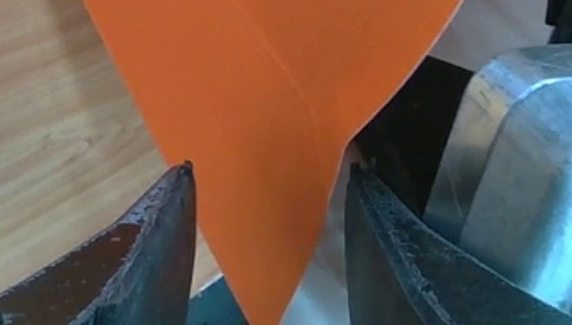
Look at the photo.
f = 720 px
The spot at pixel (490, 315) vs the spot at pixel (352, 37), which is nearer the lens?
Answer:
The spot at pixel (490, 315) is closer.
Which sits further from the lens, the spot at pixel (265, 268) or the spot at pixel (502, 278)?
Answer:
the spot at pixel (265, 268)
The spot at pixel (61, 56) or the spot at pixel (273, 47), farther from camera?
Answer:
The spot at pixel (61, 56) sits farther back.
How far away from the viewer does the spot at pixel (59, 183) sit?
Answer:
About 29.7 cm.
